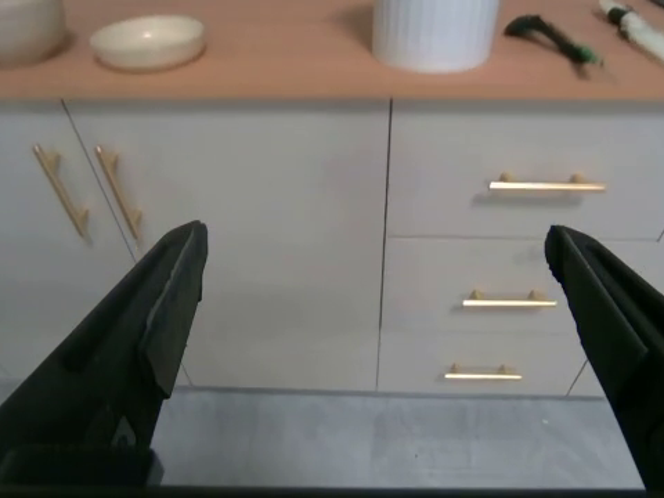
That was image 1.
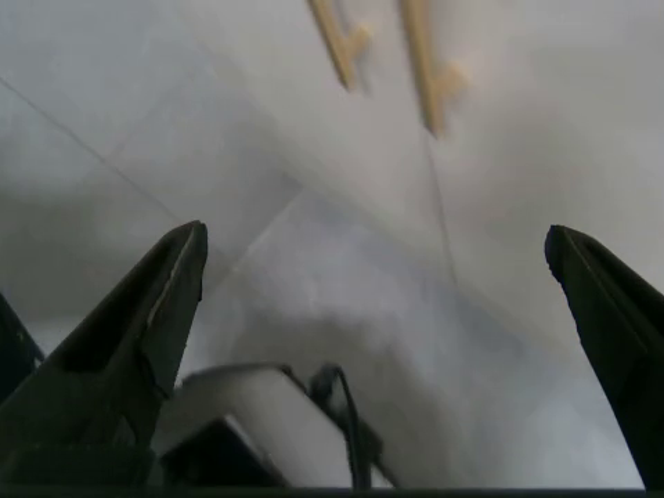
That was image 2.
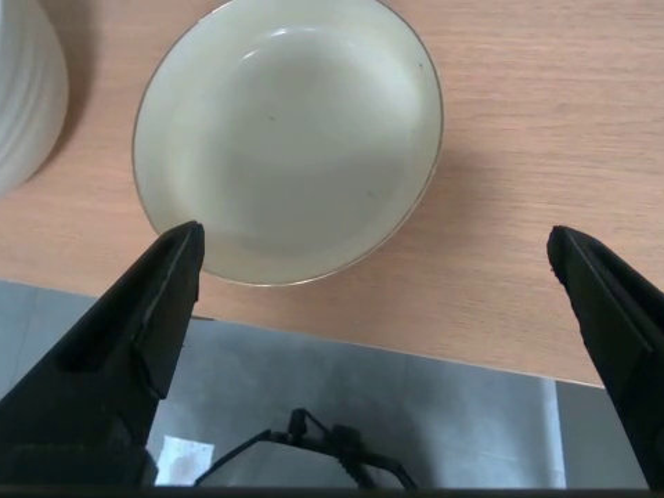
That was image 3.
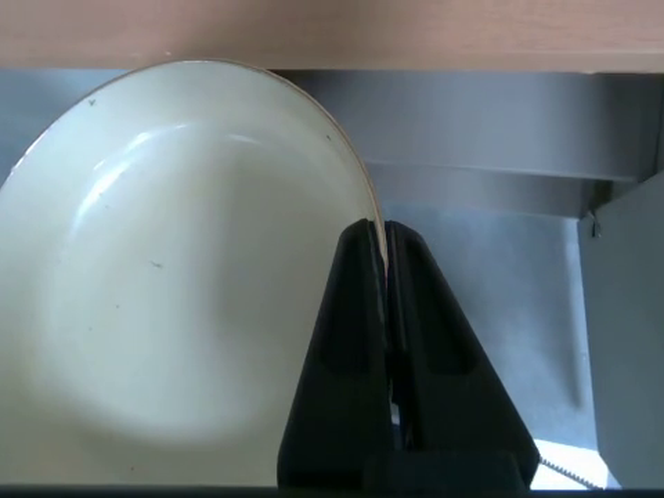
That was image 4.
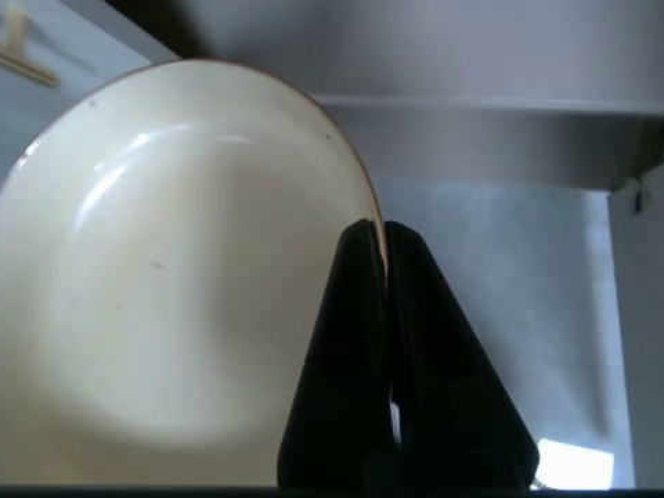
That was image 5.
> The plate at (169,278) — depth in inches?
~6.7 inches.
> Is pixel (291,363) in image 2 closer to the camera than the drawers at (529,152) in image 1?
No.
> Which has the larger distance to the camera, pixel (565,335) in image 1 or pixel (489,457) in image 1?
Pixel (489,457) in image 1.
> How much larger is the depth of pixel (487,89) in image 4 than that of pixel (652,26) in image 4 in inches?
~14.7 inches.
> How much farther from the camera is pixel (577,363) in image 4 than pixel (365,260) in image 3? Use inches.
23.8 inches.
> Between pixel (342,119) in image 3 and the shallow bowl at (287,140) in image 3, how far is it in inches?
~1.2 inches.
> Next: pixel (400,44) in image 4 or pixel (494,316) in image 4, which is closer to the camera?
Pixel (400,44) in image 4.
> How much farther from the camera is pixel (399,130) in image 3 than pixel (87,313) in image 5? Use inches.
2.3 inches.
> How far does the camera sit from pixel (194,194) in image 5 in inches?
~6.7 inches.
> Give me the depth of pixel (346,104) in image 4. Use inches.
~23.8 inches.
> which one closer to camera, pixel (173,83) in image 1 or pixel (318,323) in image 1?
Pixel (173,83) in image 1.
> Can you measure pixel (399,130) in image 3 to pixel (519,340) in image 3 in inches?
~4.5 inches.
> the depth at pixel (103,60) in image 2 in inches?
~22.0 inches.
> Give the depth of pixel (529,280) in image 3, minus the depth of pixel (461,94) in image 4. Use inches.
-14.3 inches.
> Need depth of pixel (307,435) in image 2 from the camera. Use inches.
~29.6 inches.
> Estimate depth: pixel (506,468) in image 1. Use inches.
~34.4 inches.
